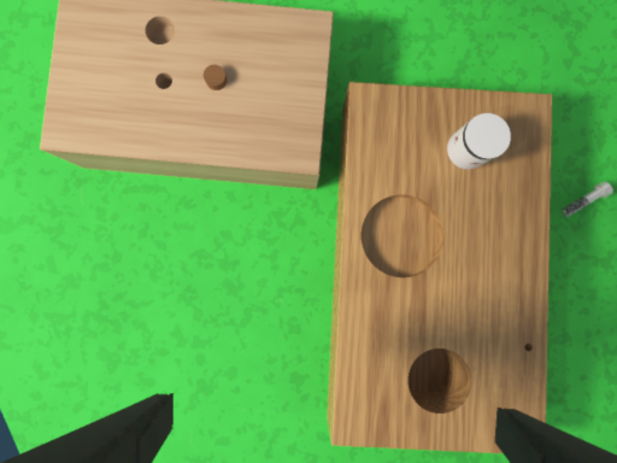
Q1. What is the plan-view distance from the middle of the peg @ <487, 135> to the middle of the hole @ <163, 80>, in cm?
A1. About 16.1 cm

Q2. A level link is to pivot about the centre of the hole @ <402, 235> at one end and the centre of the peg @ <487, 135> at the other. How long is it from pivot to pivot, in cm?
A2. About 5.8 cm

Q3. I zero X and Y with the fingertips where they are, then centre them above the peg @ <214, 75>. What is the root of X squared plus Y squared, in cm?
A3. About 15.1 cm

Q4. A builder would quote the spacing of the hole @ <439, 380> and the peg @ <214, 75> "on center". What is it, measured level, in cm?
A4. About 19.0 cm

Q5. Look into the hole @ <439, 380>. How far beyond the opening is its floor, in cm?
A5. About 3.8 cm

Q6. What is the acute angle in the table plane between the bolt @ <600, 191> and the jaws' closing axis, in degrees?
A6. About 32°

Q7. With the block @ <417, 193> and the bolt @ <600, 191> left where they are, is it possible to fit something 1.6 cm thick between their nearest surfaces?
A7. Yes

